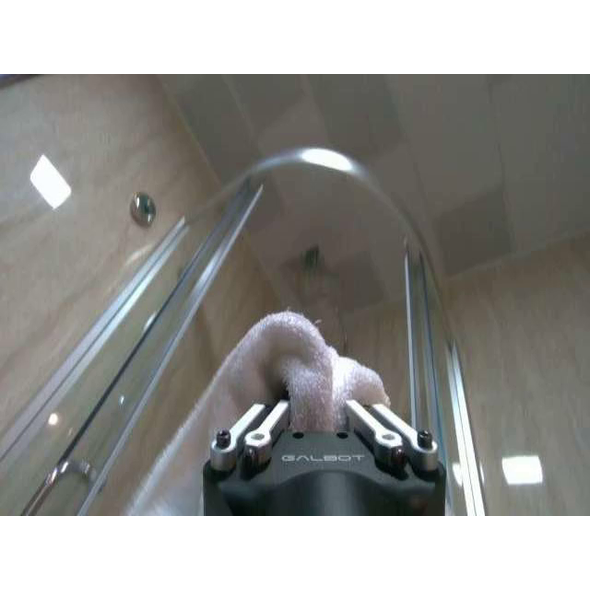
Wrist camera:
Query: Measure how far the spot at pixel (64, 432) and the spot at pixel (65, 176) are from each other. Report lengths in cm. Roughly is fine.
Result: ~59 cm
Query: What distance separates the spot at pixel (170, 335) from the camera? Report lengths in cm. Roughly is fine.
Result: ~61 cm
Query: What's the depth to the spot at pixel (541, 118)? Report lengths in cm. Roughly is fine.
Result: ~111 cm
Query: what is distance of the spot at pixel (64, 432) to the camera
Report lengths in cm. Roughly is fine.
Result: ~69 cm
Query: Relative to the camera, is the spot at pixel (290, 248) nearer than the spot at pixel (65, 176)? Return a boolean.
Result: False
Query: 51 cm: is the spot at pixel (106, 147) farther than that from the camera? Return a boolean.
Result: True
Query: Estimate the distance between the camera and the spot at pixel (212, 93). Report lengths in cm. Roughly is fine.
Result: ~131 cm
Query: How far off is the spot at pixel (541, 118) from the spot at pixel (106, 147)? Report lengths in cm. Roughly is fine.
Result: ~159 cm
